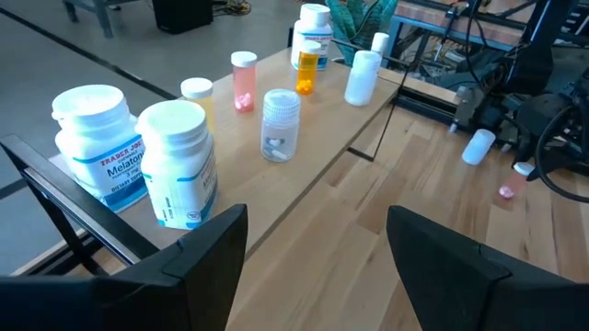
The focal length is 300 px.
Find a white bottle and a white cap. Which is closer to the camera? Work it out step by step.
White bottle: at (98, 142), depth ≈ 18.5 cm
White cap: at (244, 59), depth ≈ 31.0 cm
Depths: 18.5 < 31.0
Answer: white bottle
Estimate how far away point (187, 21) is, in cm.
320.3
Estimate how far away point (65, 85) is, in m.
2.177
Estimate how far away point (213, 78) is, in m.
2.488
